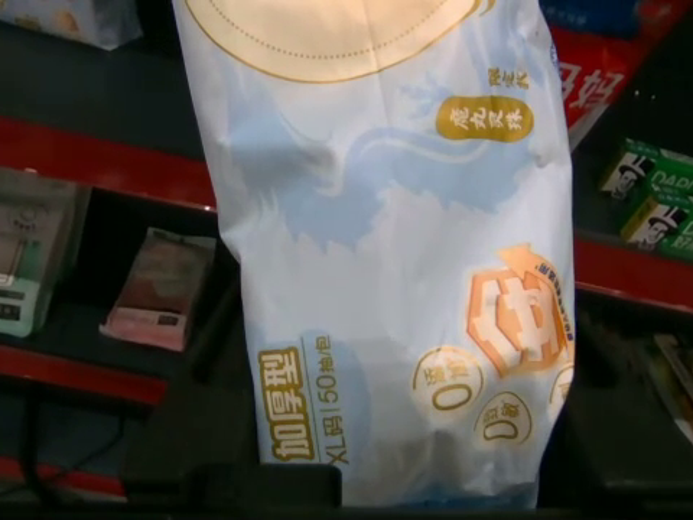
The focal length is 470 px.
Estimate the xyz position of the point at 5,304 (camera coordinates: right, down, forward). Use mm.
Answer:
(-496, 64, 686)

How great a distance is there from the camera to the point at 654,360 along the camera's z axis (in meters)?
0.78

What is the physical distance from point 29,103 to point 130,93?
0.08 m

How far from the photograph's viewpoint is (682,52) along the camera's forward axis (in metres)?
0.56

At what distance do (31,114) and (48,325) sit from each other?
463 mm

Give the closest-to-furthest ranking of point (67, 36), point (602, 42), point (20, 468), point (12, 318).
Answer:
point (602, 42) < point (67, 36) < point (12, 318) < point (20, 468)

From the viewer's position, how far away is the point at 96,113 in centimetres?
39.8

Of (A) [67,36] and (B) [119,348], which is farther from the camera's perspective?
(B) [119,348]

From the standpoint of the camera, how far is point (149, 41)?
0.48 meters

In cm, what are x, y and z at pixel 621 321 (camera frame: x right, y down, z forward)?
(46.3, 10.4, 80.1)

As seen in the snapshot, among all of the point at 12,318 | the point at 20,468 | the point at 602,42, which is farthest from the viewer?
the point at 20,468

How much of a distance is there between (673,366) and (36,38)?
96.1 centimetres

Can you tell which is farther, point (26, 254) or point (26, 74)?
point (26, 254)

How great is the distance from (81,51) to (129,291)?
0.40 metres

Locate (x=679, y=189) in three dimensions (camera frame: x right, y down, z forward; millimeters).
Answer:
(282, -59, 401)

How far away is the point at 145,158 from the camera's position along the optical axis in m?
0.36

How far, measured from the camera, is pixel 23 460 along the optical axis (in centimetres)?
92.4

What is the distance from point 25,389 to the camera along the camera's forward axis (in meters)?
0.97

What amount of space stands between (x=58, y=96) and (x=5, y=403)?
836 mm

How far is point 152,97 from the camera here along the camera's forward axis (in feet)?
1.41

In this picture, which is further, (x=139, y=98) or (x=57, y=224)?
(x=57, y=224)

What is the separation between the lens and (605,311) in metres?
0.80

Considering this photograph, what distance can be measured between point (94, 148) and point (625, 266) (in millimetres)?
428
